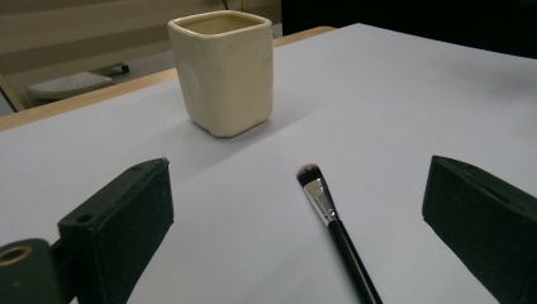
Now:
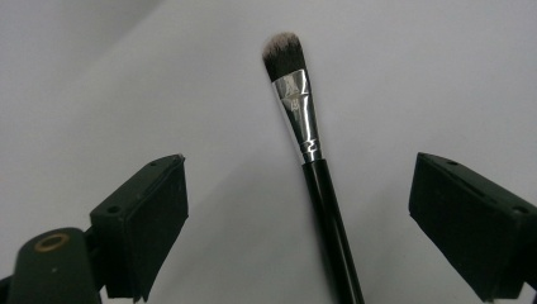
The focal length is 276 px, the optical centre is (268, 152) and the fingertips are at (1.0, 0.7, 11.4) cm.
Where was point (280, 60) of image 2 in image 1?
[307, 175]
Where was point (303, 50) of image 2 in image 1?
[321, 170]
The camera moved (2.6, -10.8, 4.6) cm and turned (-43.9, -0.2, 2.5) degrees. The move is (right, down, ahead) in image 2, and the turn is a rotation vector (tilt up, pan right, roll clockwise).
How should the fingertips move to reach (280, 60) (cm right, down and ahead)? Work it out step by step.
In image 1: (307, 175)
Lens distortion: small
With the camera's turn undone = (307, 175) rotated by (43.9, 0.2, -2.5) degrees = (315, -75)
Disparity in y = -75 - 60 = -135 px
Pixels from centre = -75 - 152 = -227 px
Depth = (focal length * move down - pixels from centre * move ahead) / disparity = (276 * (-10.8) - (-227) * 4.6) / (-135) = (-2980.8 - (-1044.2)) / (-135) = -1936.6 / (-135) = 14.3 cm
Right of the camera = (x - centre x) * depth / focal length = (280 - 268) * 14.3 / 276 = 0.6 cm
Down from the camera = (y - centre y) * depth / focal length = (60 - 152) * 14.3 / 276 = -4.8 cm
From the fingertips = (right, down, depth) - fingertips = (0.6, -4.8, 14.3) - (1.0, 0.7, 11.4) = (-0.4, -5.5, 2.9) cm
Would the fingertips close on that exact spot? no
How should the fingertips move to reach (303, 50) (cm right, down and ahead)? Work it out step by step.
In image 1: (321, 170)
Lens distortion: small
With the camera's turn undone = (321, 170) rotated by (43.9, 0.2, -2.5) degrees = (334, -85)
Disparity in y = -85 - 50 = -135 px
Pixels from centre = -85 - 152 = -237 px
Depth = (focal length * move down - pixels from centre * move ahead) / disparity = (276 * (-10.8) - (-237) * 4.6) / (-135) = (-2980.8 - (-1090.2)) / (-135) = -1890.6 / (-135) = 14.0 cm
Right of the camera = (x - centre x) * depth / focal length = (303 - 268) * 14.0 / 276 = 1.8 cm
Down from the camera = (y - centre y) * depth / focal length = (50 - 152) * 14.0 / 276 = -5.2 cm
From the fingertips = (right, down, depth) - fingertips = (1.8, -5.2, 14.0) - (1.0, 0.7, 11.4) = (0.8, -5.9, 2.6) cm
Would the fingertips close on that exact spot? no
